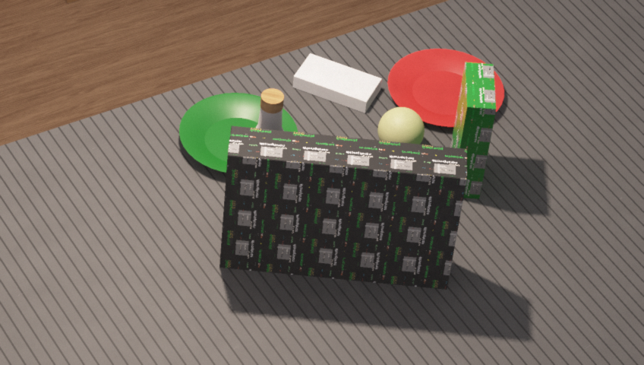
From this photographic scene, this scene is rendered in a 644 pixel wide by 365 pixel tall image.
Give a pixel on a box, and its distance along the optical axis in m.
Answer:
(342, 207), 2.770 m

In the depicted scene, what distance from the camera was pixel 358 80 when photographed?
123.01 inches

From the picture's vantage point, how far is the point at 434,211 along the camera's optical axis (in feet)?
9.07

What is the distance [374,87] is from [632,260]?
1.525ft

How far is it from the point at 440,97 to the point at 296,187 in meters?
0.46

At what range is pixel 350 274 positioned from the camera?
285.6 centimetres

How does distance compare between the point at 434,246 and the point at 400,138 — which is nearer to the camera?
the point at 434,246

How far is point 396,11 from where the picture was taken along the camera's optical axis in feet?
15.57

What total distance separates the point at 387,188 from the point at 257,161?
173 millimetres

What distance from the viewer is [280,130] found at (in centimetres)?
280.4

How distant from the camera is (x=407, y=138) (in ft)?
9.87

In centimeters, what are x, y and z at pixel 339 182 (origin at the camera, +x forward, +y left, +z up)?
(273.9, -2.2, 0.0)

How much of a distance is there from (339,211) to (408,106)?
14.89 inches

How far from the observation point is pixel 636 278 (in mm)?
2912

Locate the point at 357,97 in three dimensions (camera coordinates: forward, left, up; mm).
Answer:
(3097, -51, 123)

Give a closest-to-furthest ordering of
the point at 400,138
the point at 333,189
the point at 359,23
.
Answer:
the point at 333,189, the point at 400,138, the point at 359,23

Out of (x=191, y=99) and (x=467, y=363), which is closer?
(x=467, y=363)

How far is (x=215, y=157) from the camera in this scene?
9.864 feet
